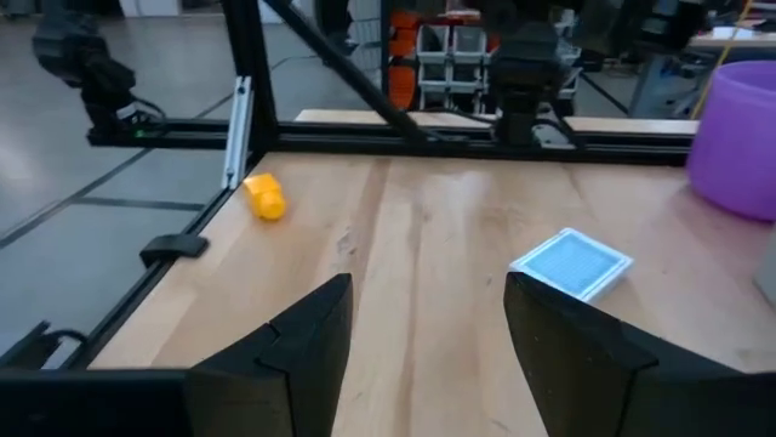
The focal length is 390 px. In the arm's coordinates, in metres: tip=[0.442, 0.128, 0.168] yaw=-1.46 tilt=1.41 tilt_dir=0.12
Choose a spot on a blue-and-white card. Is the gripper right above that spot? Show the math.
Blue-and-white card: at (570, 264)
Where the gripper would land: below the image
Offset right in the image ≈ 0.138 m
Offset up in the image ≈ 0.188 m
Image right, in the arm's axes = (cos(yaw), sin(yaw)) = (cos(-1.46), sin(-1.46)) = (0.111, -0.994)
Image up, in the arm's axes = (-sin(yaw), cos(yaw)) = (0.994, 0.111)
Move = offset right · image right + offset up · image up = 0.138 · (0.111, -0.994) + 0.188 · (0.994, 0.111) = (0.202, -0.116) m
New position = tip + move = (0.442, 0.128) + (0.202, -0.116) = (0.644, 0.012) m
Length of the move = √(0.202² + (-0.116)²) = 0.233 m
Lined up (within 0.02 m)? 0.233 ≥ 0.02, so no
